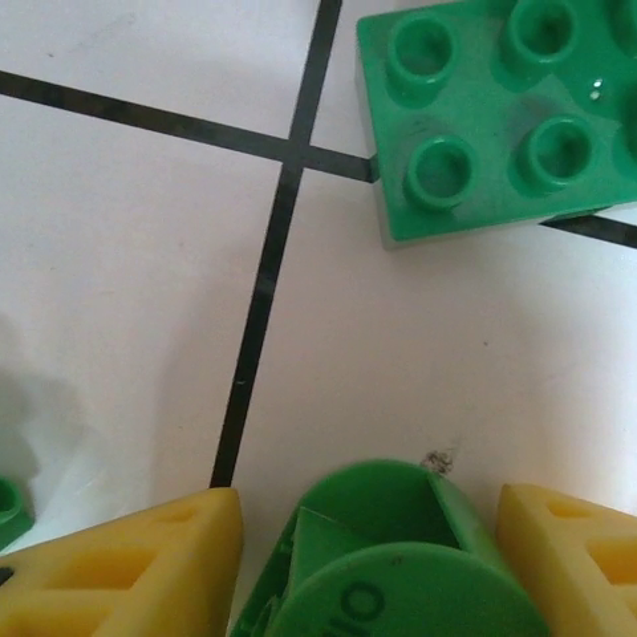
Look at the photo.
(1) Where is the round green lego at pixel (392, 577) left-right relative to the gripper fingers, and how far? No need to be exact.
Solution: Right: 3 millimeters.
